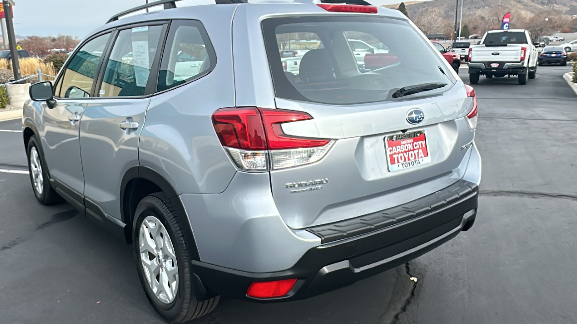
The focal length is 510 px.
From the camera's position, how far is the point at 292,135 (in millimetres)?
2331

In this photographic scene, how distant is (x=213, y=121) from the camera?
7.94 feet

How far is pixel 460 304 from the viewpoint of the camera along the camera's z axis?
128 inches

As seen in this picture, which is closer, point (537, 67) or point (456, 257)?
point (456, 257)

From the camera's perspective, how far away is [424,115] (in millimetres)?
2824

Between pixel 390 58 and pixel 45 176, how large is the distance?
11.5 ft

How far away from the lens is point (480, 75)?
815 inches

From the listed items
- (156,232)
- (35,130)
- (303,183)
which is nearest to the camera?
(303,183)

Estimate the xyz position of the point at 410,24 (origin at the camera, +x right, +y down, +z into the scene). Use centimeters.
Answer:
(79, -90, 339)

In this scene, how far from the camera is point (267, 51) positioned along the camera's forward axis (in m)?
2.51

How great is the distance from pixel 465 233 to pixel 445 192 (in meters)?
1.52

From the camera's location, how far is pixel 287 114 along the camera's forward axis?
7.72 ft

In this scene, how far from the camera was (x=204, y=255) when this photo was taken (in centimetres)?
255

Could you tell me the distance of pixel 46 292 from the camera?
336 centimetres

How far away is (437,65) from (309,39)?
0.93 m

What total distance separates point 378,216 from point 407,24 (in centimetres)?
141

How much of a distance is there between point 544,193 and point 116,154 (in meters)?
4.35

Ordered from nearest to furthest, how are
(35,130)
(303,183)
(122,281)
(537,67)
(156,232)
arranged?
(303,183) → (156,232) → (122,281) → (35,130) → (537,67)

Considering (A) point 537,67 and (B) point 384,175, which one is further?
(A) point 537,67

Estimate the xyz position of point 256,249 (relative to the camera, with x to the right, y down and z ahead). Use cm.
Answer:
(-15, 40, 236)

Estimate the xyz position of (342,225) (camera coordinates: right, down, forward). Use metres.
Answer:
(0.26, 0.31, 2.50)

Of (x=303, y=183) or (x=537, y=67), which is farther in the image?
(x=537, y=67)

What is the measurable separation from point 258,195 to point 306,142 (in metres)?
0.32
